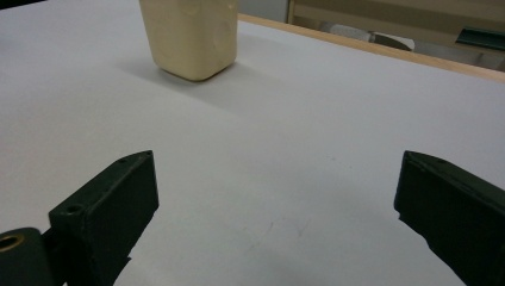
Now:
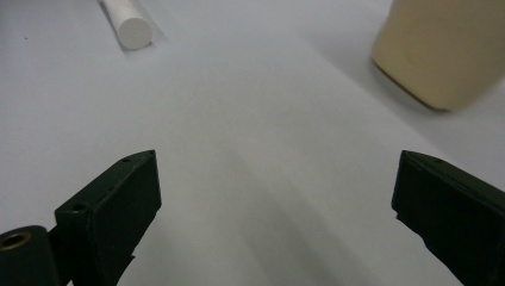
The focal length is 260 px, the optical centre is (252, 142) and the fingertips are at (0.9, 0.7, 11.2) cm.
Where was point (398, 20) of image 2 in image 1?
[150, 33]
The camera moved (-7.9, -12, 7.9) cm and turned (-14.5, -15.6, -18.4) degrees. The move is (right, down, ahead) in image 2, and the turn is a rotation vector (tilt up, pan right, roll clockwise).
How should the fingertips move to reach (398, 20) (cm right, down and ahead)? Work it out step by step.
Same point in image 1: (150, 33)
Lens distortion: small
With the camera's turn undone = (150, 33) rotated by (14.5, 15.6, 18.4) degrees = (269, -66)
Parallax in x = 269 - 398 = -129 px
Pixels from centre = 269 - 252 = 17 px
Depth = (focal length · move right - pixels from centre · move ahead) / parallax = (260 · (-7.9) - 17 · 7.9) / (-129) = (-2054 - 134.3) / (-129) = -2188.3 / (-129) = 17.0 cm
Right of the camera = (x - centre x) · depth / focal length = (398 - 252) · 17.0 / 260 = 9.5 cm
Down from the camera = (y - centre y) · depth / focal length = (20 - 142) · 17.0 / 260 = -8.0 cm
From the fingertips = (right, down, depth) - fingertips = (9.5, -8.0, 17.0) - (0.9, 0.7, 11.2) = (8.6, -8.7, 5.8) cm
Is that point where the fingertips would close? no
